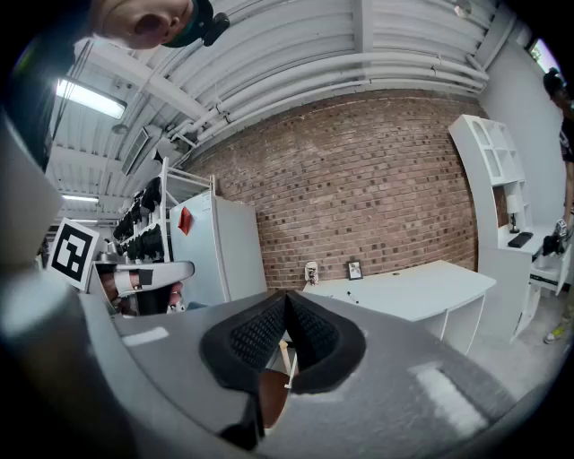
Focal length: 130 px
For the spot at (190, 146) versus the spot at (369, 206), the deeper object is the spot at (190, 146).
distance from the spot at (251, 154) to the spot at (190, 146) is roughly 0.996 meters
In camera coordinates, the spot at (251, 154) has a depth of 1.314 meters.
The distance from the camera to the spot at (239, 131) is 1.378 meters.
Going straight from the spot at (256, 267) to the spot at (300, 150) covers 1.113 meters.
